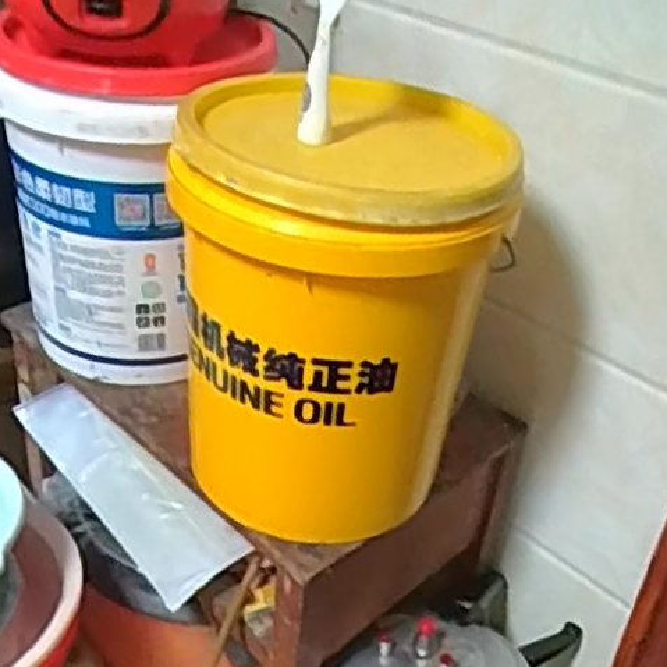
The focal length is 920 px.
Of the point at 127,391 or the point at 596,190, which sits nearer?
the point at 596,190

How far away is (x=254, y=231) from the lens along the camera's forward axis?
2.331 ft

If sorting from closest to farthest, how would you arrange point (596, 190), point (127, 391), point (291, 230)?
point (291, 230)
point (596, 190)
point (127, 391)

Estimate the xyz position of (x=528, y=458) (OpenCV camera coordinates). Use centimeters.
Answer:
(24.9, 16.0, 118.2)

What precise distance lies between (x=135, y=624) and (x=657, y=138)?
0.817 metres

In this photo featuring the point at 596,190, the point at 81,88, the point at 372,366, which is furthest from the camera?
the point at 596,190

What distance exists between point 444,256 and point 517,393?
1.538 ft

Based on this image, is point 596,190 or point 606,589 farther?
point 606,589

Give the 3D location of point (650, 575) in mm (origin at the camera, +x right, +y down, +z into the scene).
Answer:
(370, 282, 1082)

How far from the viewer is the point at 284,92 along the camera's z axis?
2.873 ft

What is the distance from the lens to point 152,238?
97.0 cm

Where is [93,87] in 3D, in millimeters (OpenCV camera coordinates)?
(-231, -237, 871)

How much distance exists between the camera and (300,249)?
0.704 metres

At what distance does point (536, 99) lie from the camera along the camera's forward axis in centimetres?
96.5

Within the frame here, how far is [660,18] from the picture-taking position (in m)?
0.831

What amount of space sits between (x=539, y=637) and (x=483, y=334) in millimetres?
421

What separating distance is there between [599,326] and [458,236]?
0.394m

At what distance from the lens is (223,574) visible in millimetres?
1048

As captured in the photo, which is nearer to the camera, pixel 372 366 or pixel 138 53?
pixel 372 366

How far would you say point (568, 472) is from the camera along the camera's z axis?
1.149m

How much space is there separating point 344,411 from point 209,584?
350mm

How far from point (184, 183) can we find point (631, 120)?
447 millimetres

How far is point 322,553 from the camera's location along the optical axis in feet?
2.890
